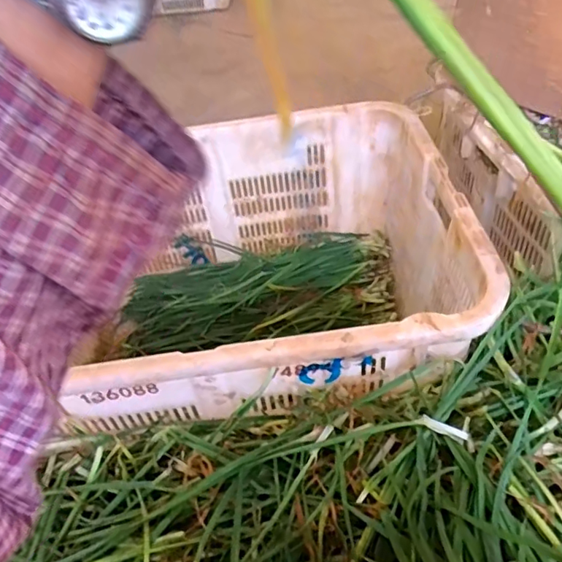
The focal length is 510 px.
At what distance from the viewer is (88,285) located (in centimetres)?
21.2

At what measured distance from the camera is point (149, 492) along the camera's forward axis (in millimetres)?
555

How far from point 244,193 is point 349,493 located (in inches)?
22.52

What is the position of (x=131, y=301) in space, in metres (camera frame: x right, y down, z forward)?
(-0.295, 0.039, 1.011)

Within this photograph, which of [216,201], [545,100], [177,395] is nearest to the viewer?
[177,395]

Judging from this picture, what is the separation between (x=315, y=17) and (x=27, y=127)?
1.63m

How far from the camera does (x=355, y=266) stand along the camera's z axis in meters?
0.94

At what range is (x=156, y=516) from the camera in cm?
51.7

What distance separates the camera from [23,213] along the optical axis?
0.18m

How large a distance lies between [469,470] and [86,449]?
1.431 feet

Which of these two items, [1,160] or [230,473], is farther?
[230,473]

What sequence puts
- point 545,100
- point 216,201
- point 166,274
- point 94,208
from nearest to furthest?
1. point 94,208
2. point 545,100
3. point 216,201
4. point 166,274

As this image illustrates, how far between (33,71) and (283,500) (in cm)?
43.9

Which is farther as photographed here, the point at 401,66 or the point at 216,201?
the point at 401,66

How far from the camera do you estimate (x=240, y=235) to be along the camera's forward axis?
971 millimetres

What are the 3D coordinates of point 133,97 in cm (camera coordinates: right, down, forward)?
(-6.3, -7.9, 22.1)

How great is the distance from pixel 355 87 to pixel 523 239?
101.8 cm

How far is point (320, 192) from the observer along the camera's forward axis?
0.93m

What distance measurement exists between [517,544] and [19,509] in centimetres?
38.9

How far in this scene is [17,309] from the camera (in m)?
0.21

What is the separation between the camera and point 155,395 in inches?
22.84

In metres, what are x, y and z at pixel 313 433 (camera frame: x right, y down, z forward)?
(0.033, 0.156, 0.528)
